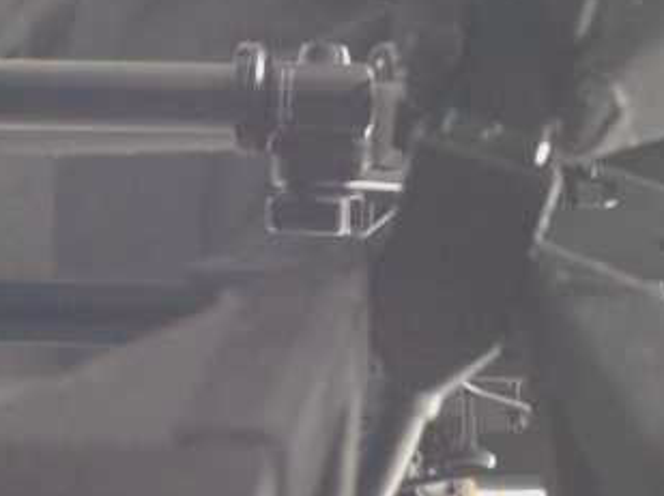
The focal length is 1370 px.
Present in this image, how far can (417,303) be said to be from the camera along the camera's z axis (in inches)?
6.30

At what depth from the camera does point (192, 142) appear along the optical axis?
0.518 meters

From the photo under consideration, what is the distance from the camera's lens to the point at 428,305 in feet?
0.525

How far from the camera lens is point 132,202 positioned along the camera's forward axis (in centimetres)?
92.6

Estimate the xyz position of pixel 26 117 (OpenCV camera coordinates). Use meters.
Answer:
(-0.108, -0.047, 0.487)

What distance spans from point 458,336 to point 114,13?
754mm

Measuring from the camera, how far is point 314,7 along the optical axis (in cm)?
88.7

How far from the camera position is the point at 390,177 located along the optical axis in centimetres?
51.3

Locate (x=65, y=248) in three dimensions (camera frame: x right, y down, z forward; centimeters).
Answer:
(-17.7, 0.0, 91.6)

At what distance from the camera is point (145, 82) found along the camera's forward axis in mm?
487

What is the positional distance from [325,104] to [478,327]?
13.01 inches

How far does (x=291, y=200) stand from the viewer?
496 mm

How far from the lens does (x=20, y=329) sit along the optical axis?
1.475 feet

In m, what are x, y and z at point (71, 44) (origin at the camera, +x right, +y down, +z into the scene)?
(-0.167, -0.131, 0.881)
